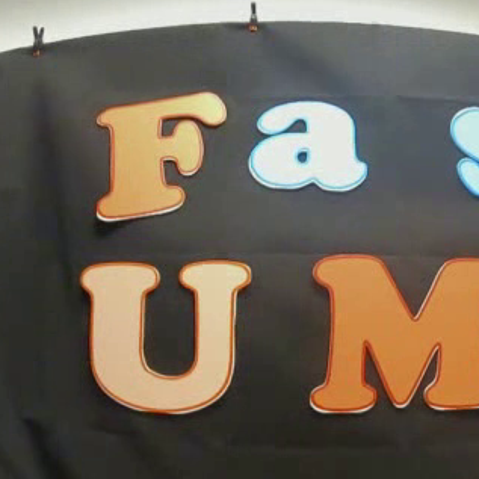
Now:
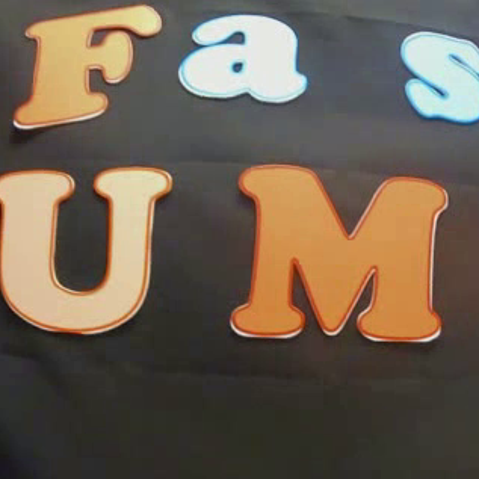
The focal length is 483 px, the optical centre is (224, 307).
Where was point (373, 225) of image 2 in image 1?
[436, 306]
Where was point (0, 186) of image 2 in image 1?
[88, 276]
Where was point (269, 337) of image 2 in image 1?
[345, 412]
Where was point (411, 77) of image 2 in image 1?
[462, 156]
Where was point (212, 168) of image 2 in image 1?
[287, 259]
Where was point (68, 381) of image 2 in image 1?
[157, 454]
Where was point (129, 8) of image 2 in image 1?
[194, 95]
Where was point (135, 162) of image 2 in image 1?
[216, 255]
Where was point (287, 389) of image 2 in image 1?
[362, 456]
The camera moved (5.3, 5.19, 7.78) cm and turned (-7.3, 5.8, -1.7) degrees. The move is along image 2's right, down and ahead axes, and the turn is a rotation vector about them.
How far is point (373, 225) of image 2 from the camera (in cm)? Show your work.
In image 1: (436, 306)
Lens distortion: too large to triangulate
Depth by eye ≈ 77.8 cm
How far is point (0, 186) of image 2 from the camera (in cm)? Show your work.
In image 1: (88, 276)
Lens distortion: too large to triangulate
Depth by eye ≈ 78.1 cm
